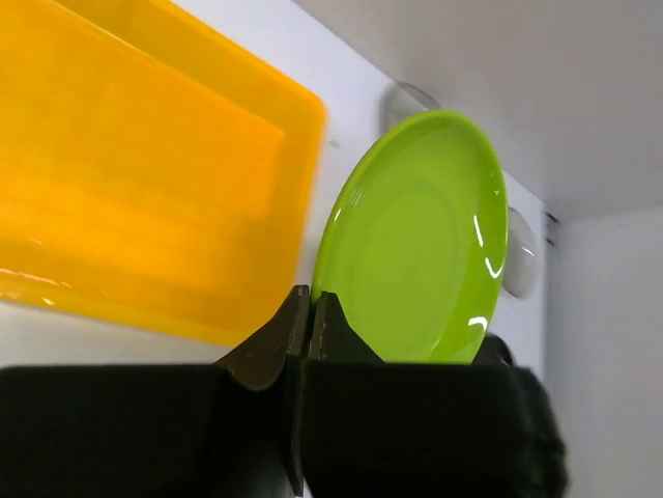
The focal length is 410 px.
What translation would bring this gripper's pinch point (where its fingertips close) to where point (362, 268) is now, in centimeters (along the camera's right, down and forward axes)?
(1.9, -1.0, 2.4)

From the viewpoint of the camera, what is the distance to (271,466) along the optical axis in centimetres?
6.6

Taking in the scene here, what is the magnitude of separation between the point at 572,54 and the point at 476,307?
40.6 centimetres

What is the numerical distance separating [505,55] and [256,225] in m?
0.37

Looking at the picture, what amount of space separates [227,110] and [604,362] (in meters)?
0.76

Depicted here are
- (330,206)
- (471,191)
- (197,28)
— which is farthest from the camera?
(330,206)

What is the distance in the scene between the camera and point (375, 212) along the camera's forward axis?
0.564 ft

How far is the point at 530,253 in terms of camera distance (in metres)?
0.73

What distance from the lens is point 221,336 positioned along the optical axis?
1.001 ft

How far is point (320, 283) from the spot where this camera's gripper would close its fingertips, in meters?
0.01

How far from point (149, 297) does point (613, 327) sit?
78.5 centimetres

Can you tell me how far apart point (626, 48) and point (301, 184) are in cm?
40.1

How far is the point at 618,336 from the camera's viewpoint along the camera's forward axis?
72.3cm

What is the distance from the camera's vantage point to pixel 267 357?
0.08 meters

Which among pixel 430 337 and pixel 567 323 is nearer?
pixel 430 337

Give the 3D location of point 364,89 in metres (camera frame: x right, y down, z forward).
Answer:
(0.042, -0.211, 0.525)

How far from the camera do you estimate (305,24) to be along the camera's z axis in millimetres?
476

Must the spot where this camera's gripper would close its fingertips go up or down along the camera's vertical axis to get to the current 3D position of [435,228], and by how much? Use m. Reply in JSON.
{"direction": "up", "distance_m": 0.029}

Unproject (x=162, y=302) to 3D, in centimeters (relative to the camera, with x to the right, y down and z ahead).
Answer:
(-13.9, 4.1, 33.2)

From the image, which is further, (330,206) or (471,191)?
(330,206)

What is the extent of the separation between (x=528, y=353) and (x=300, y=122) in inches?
21.95

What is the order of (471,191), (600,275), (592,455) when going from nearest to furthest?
(471,191) < (592,455) < (600,275)

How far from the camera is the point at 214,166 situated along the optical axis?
0.38 meters

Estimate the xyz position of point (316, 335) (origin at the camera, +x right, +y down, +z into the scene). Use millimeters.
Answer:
(-4, 20, 98)

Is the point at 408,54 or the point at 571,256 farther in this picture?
the point at 571,256

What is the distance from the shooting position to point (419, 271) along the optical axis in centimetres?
20.3

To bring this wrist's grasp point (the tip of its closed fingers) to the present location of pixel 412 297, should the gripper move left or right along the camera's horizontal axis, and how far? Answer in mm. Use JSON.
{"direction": "right", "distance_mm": 47}
